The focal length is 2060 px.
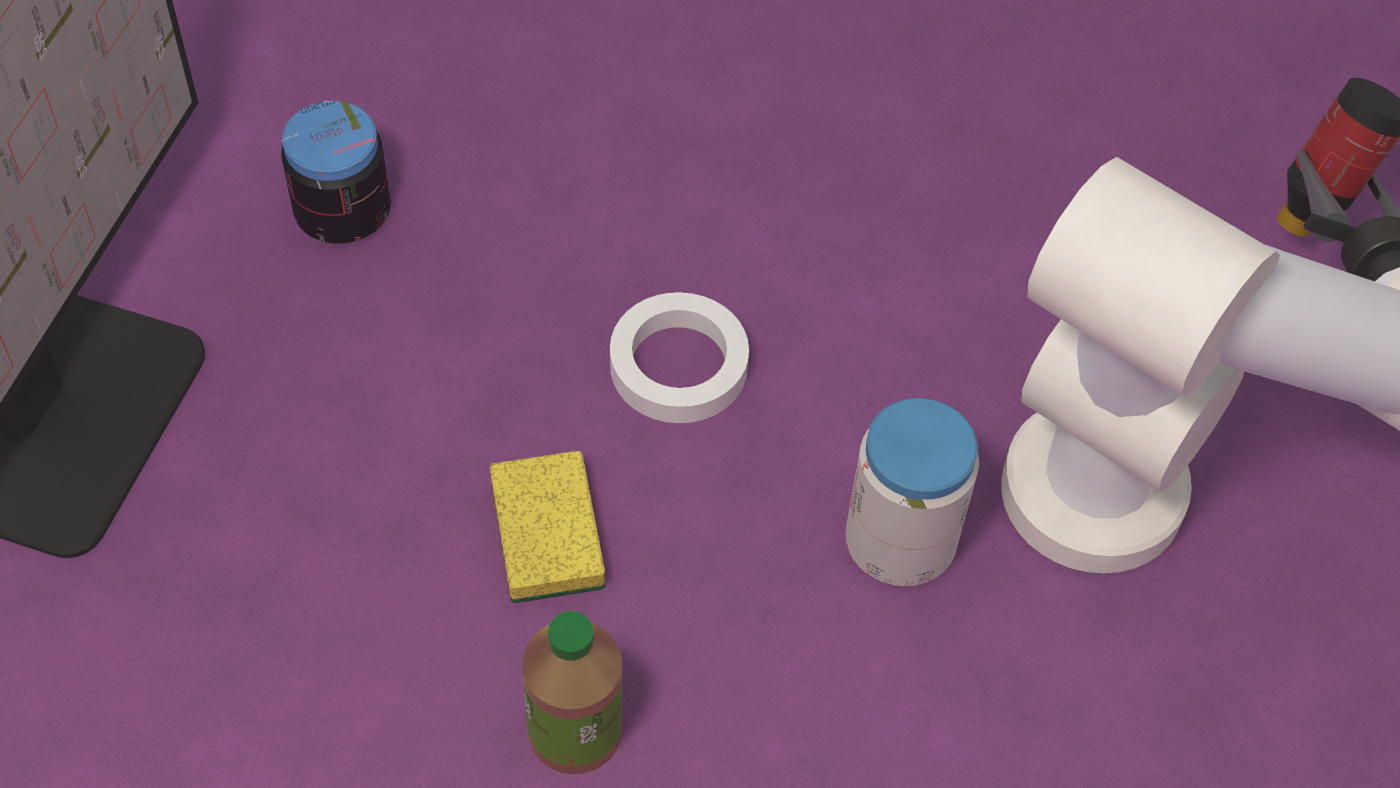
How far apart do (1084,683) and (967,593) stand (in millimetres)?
110

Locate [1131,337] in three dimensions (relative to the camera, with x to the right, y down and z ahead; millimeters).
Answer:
(269, -35, 1284)

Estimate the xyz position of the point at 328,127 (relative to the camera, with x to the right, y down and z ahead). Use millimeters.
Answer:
(-301, -216, 1667)

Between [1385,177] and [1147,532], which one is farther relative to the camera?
[1385,177]

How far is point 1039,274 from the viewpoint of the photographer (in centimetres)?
130.5

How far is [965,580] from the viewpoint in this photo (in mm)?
1565

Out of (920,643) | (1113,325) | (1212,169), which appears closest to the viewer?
(1113,325)

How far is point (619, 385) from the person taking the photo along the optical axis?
163.8cm

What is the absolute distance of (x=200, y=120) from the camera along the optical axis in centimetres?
179.4

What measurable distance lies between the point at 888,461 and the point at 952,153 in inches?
17.29

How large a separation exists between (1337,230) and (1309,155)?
10.9 cm

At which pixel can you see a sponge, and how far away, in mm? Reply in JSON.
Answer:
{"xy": [547, 527], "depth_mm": 1548}

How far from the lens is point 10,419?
1.58 meters

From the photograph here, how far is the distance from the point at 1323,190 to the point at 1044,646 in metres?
0.42

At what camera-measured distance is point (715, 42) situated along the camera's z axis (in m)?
1.86

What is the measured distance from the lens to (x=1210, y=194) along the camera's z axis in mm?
1783

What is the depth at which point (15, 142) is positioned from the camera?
4.680 ft

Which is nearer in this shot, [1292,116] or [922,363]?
[922,363]
